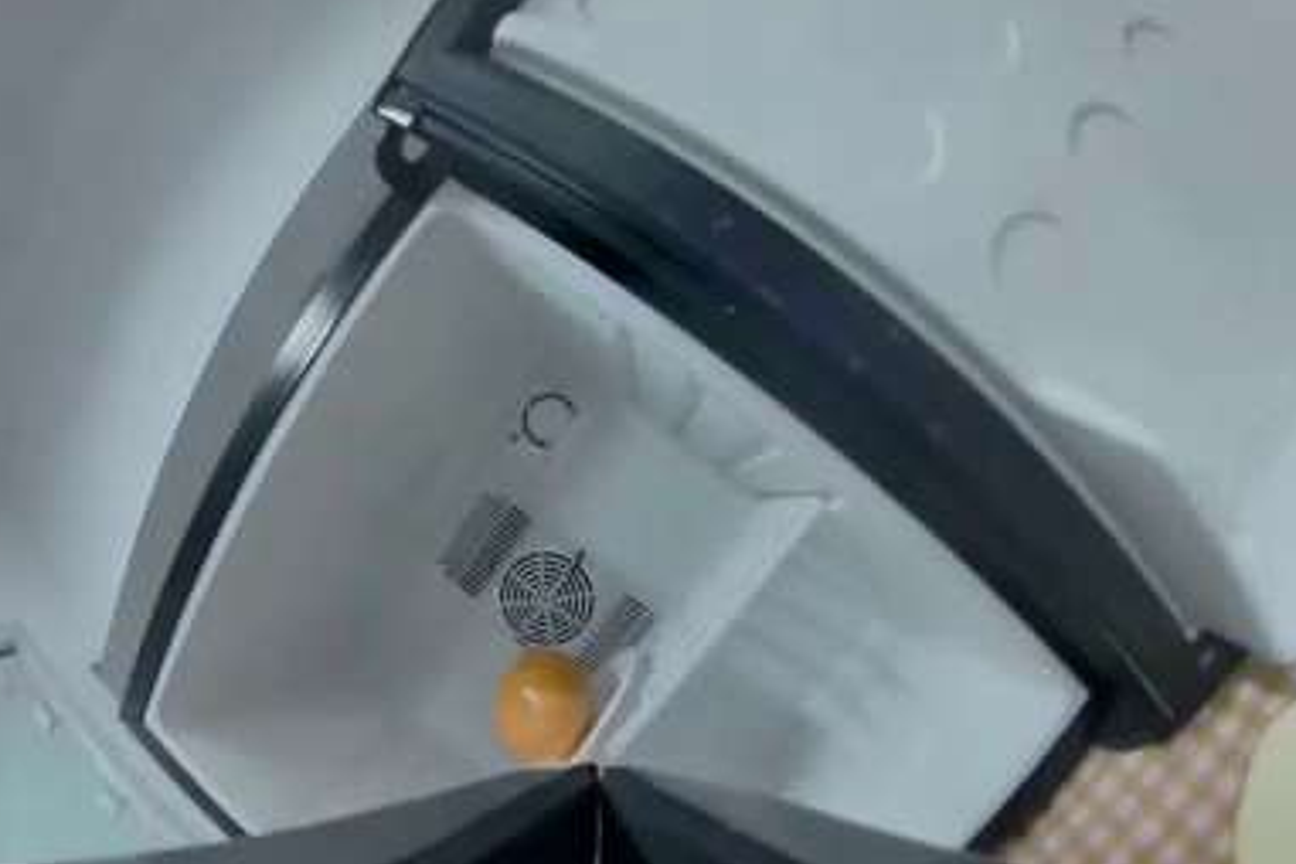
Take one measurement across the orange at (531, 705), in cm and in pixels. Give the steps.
Actual span ~ 6.3 cm
Edges: (494, 705), (593, 705)
Span in the image = 593 - 494 = 99 px
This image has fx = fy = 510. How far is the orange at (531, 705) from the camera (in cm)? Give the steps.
Distance = focal length * actual span / span in the image = 510 * 6.3 / 99 = 32.5 cm
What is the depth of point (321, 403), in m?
0.241
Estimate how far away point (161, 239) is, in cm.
59.9
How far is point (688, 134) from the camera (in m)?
0.144
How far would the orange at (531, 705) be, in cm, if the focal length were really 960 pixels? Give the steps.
Distance = focal length * actual span / span in the image = 960 * 6.3 / 99 = 61.1 cm
